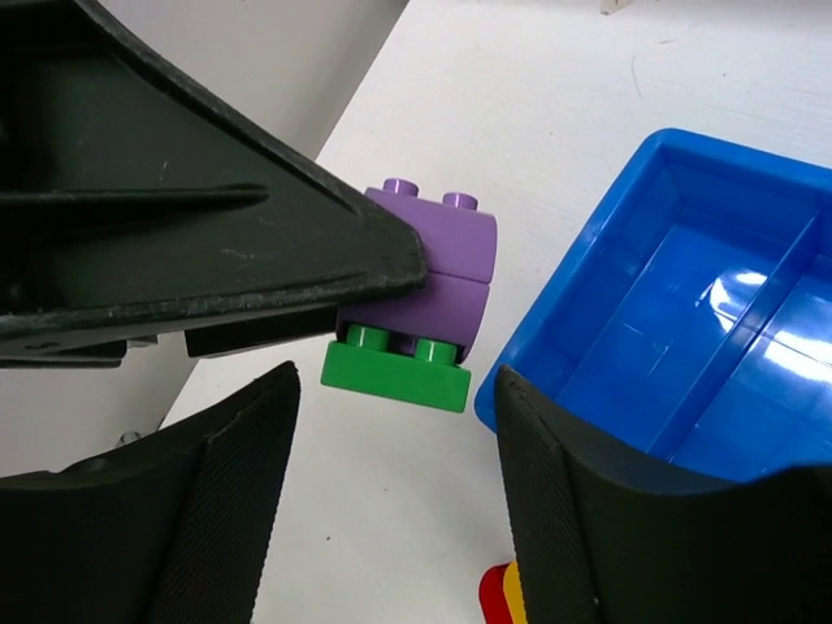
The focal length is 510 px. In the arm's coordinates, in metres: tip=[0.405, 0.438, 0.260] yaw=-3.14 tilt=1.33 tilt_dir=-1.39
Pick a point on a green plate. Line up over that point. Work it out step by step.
Green plate: at (397, 375)
Going straight down, the gripper lands at: (394, 376)
Error right in the picture: about 0.025 m
Error up in the picture: about -0.011 m
Picture right, in the arm's axes = (cos(yaw), sin(yaw)) = (cos(-3.14), sin(-3.14)) = (-1.000, -0.002)
Picture up, in the arm's axes = (-sin(yaw), cos(yaw)) = (0.002, -1.000)
Move = error right * picture right + error up * picture up = 0.025 * (-1.000, -0.002) + (-0.011) * (0.002, -1.000) = (-0.025, 0.011) m
New position = tip + move = (0.405, 0.438) + (-0.025, 0.011) = (0.380, 0.449) m
Length of the move = sqrt((-0.025)^2 + 0.011^2) = 0.027 m
Lined up before the move (within 0.02 m)? 0.027 >= 0.02, so no
